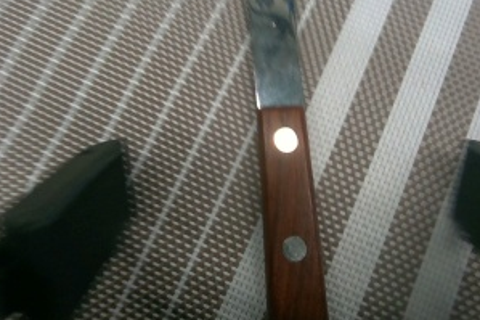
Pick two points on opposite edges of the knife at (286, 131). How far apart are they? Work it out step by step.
True span ≈ 1.2 cm
Edges: (259, 134), (306, 130)
Span in pixels = √((306 − 259)² + (134 − 130)²) = 47 px
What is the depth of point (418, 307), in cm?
9.1
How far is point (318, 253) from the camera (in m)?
0.077
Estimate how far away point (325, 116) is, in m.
0.102
